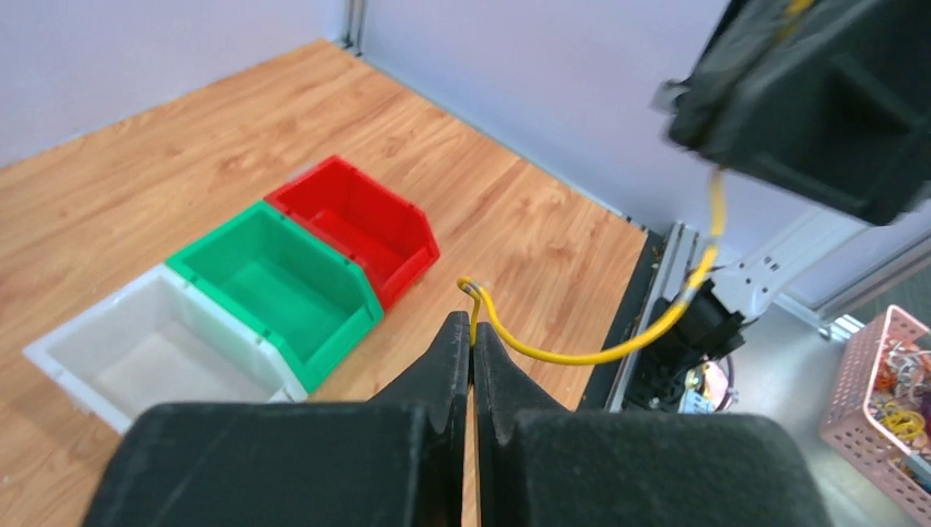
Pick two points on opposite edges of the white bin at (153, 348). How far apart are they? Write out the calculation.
Actual size: about 12.5 cm
Edge pixels: (121, 433), (216, 304)
Apparent size = sqrt((216 - 121)^2 + (433 - 304)^2) = 160 px
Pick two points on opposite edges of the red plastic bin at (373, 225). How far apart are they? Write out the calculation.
Actual size: about 18.4 cm
Edge pixels: (307, 172), (420, 275)
Apparent size = sqrt((420 - 307)^2 + (275 - 172)^2) = 153 px
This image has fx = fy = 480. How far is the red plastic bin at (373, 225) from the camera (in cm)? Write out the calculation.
Depth = focal length * actual size / apparent size = 480 * 18.4 / 153 = 57.7 cm
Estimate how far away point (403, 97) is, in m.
0.854
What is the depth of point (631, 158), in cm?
84.1
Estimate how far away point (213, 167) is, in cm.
62.7
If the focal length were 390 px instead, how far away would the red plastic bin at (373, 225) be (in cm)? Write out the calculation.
Depth = focal length * actual size / apparent size = 390 * 18.4 / 153 = 46.9 cm
